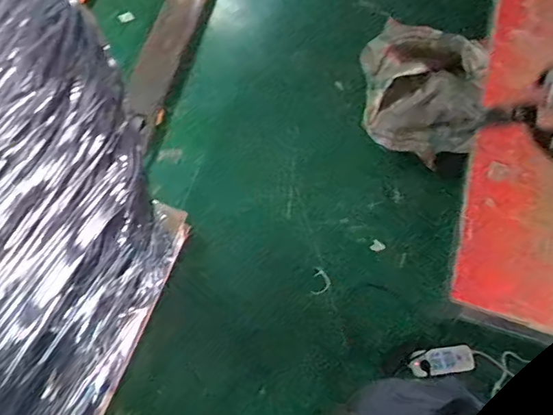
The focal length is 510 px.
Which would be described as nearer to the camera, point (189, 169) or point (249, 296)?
point (249, 296)

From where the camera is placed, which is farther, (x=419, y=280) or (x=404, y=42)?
(x=404, y=42)

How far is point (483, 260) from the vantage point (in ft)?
3.437

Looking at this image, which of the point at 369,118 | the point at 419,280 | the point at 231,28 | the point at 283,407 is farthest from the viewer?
the point at 231,28

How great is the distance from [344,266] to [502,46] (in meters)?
0.856

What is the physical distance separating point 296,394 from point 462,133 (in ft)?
3.966

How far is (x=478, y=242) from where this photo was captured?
1071 millimetres

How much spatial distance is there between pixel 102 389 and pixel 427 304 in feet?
3.425

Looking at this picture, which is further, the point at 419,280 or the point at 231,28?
the point at 231,28

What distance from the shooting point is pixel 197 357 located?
1.646 meters

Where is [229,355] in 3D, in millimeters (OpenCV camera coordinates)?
(-155, 487, 1670)

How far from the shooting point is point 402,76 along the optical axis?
196.4 centimetres

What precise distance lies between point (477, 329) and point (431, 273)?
23.2 centimetres

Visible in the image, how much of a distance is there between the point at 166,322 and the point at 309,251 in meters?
0.549

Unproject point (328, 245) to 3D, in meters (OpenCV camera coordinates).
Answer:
(0.188, 0.137, 1.819)

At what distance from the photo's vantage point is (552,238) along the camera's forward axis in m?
1.059

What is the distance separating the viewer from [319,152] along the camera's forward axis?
1.900m

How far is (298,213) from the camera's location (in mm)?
1862

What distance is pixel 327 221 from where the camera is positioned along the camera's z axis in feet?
6.050

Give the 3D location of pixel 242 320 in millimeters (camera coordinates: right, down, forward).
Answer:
(-116, 387, 1729)

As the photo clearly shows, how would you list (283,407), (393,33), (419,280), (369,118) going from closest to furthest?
1. (283,407)
2. (419,280)
3. (369,118)
4. (393,33)

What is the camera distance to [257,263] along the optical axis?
5.911 ft

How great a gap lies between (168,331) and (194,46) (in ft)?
4.740
